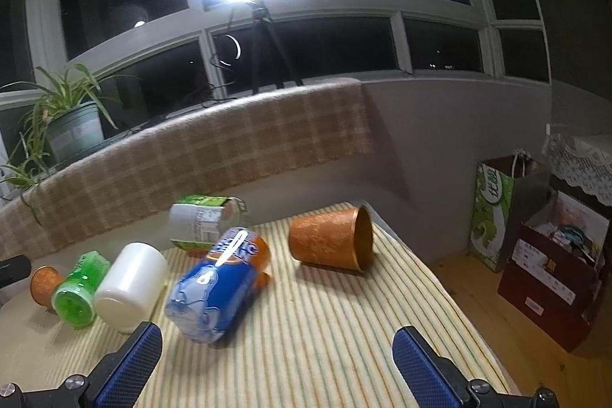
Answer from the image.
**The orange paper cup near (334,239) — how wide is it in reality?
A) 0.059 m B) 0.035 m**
A

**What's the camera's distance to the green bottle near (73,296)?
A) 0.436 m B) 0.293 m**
B

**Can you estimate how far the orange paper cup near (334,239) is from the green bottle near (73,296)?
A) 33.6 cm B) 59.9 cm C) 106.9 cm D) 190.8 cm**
A

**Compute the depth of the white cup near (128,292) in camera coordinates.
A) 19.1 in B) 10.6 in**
B

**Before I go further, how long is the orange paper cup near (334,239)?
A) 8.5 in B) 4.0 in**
B

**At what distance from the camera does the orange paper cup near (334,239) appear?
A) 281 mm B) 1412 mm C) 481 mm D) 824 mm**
A

